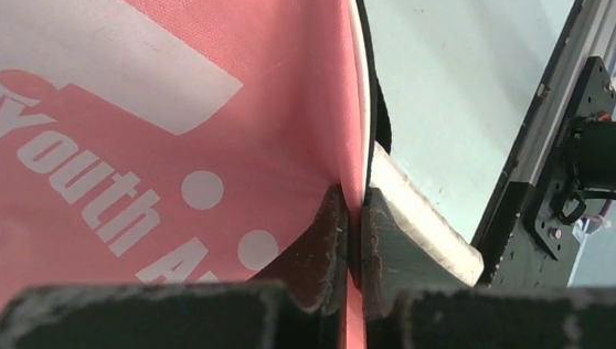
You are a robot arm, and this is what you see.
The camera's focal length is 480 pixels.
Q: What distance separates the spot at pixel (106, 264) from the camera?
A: 20.3 centimetres.
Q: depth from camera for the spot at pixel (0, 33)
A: 17.8 centimetres.
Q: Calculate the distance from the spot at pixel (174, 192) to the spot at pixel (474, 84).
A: 23.2 centimetres.
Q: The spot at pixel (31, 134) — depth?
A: 18.8 centimetres.
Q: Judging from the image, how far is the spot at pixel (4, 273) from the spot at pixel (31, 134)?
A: 5.2 centimetres.
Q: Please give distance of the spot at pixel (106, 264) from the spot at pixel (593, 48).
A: 47.3 centimetres.
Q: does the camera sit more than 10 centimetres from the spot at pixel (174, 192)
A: Yes.
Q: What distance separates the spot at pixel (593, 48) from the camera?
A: 44.6 centimetres.
